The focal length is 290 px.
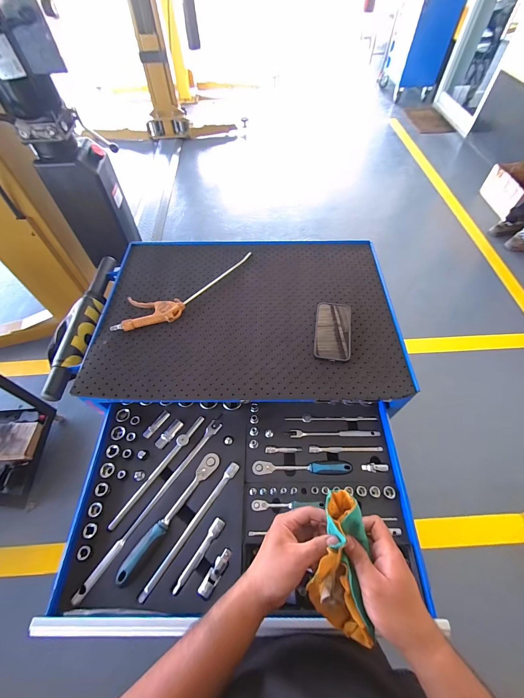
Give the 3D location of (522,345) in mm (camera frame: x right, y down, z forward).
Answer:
(1704, -25, 1906)

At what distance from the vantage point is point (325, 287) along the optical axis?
0.73m

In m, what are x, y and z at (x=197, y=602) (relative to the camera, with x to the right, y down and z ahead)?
(-0.103, 0.406, 0.465)

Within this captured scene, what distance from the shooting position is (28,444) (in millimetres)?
1399

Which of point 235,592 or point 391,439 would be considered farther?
point 391,439

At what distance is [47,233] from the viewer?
115.2 centimetres

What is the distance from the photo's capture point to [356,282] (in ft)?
2.41

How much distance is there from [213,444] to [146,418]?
159 millimetres

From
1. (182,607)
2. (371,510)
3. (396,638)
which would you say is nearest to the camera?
(396,638)

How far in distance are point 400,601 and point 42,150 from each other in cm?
145.1

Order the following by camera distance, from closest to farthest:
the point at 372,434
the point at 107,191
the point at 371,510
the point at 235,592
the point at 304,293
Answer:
the point at 235,592
the point at 371,510
the point at 372,434
the point at 304,293
the point at 107,191

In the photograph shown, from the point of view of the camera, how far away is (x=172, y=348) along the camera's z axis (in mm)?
633

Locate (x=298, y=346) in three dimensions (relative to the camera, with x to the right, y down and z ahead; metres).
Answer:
(0.079, -0.006, 0.627)

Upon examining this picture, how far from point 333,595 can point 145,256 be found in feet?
2.72

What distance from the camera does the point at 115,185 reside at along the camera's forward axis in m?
1.12

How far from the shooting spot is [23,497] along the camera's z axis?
1.35m

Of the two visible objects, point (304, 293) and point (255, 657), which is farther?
point (304, 293)

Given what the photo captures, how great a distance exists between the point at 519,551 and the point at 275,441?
145.2 cm

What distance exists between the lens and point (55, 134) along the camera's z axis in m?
0.91

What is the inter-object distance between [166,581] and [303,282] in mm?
663

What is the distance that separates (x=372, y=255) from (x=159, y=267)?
57.9 centimetres

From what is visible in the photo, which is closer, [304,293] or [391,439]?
[391,439]

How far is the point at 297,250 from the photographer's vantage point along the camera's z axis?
2.655 ft
